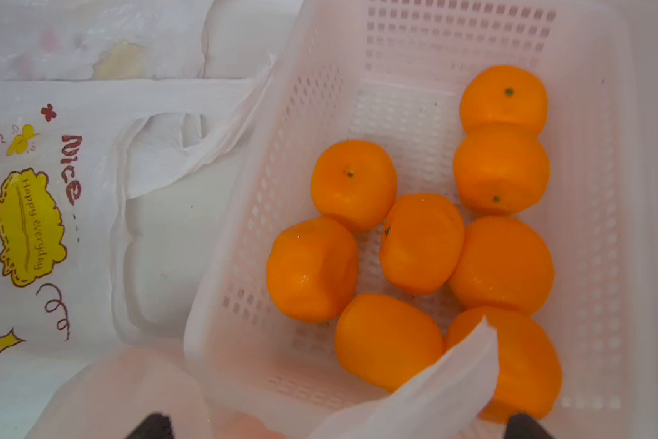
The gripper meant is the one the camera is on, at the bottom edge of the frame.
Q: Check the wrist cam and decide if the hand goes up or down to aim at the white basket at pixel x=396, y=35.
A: up
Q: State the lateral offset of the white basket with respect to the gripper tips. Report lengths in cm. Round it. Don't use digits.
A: six centimetres to the right
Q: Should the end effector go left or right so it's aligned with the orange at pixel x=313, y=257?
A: left
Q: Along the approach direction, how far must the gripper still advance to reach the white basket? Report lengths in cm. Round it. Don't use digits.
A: thirty-eight centimetres
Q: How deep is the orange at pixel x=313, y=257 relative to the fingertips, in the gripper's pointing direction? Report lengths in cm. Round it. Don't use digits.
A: nineteen centimetres
